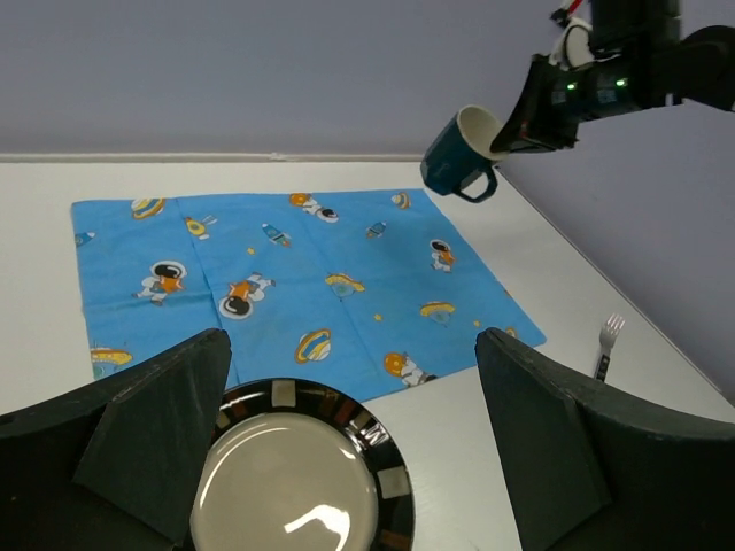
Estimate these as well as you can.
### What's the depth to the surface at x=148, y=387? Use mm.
Close to 95 mm.

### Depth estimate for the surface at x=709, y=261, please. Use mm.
Looks like 732 mm.

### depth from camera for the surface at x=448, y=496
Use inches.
It's roughly 17 in from the lens.

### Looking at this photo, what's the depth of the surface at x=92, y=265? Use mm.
494 mm or so.

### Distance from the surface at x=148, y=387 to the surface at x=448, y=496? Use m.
About 0.41 m.

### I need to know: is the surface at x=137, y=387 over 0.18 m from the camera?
no

